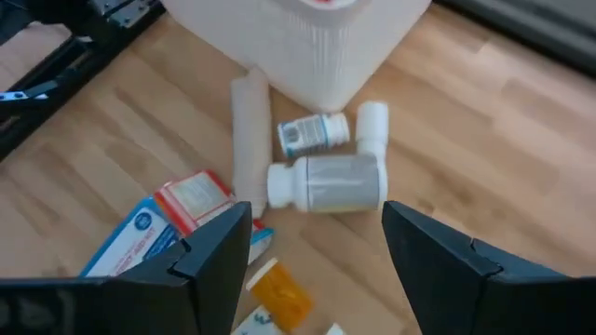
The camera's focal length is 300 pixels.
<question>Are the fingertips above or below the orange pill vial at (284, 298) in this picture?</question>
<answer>above</answer>
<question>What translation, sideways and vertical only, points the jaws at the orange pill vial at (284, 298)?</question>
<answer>2.3 centimetres left, 19.1 centimetres down</answer>
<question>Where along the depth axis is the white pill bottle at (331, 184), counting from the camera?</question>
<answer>32.4 centimetres</answer>
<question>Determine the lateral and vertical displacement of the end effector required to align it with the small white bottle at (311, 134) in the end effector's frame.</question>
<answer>0.7 centimetres right, 3.4 centimetres down</answer>
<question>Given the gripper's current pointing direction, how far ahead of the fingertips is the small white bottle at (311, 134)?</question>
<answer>25.4 centimetres</answer>
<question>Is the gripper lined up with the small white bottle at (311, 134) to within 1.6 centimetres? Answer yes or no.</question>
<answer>no</answer>
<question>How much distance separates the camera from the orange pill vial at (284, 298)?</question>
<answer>32.6 centimetres</answer>
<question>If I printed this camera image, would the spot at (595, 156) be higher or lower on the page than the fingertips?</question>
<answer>higher</answer>
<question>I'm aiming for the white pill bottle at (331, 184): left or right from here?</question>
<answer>right</answer>
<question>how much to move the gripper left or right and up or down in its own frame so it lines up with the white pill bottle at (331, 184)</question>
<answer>2.8 centimetres right, 7.5 centimetres down</answer>
